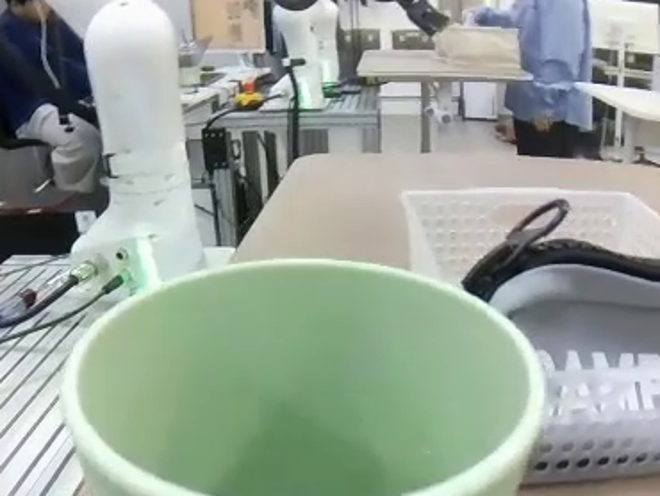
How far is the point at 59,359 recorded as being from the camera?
0.711 meters

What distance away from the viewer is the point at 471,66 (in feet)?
7.211

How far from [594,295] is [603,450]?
8.0 centimetres

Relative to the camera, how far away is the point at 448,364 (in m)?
0.124

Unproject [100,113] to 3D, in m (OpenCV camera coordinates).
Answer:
(-0.277, -0.171, 0.748)

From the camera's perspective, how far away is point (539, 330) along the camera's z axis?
0.307 metres

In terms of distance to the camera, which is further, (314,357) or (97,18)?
(97,18)

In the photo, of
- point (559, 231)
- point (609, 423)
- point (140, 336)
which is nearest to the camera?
point (140, 336)

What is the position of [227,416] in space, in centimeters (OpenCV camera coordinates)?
(-2.2, 3.7, 13.7)

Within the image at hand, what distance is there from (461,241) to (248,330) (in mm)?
431

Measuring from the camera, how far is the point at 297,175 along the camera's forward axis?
34.81 inches

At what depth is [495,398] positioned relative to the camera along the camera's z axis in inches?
4.38

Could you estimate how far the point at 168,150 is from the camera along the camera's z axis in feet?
2.619

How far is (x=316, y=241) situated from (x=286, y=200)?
153 millimetres

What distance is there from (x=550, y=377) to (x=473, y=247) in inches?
10.85

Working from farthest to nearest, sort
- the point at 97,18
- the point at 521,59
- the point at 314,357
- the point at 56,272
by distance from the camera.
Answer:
the point at 521,59 → the point at 56,272 → the point at 97,18 → the point at 314,357

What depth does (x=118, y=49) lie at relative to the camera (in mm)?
688

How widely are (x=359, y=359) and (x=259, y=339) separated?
0.86 inches

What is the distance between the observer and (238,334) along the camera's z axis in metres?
0.134

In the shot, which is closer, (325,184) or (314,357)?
(314,357)

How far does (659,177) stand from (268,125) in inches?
57.16

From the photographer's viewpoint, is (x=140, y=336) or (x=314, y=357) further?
(x=314, y=357)

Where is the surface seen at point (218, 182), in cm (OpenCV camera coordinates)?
(-41.9, -25.1, 241.7)
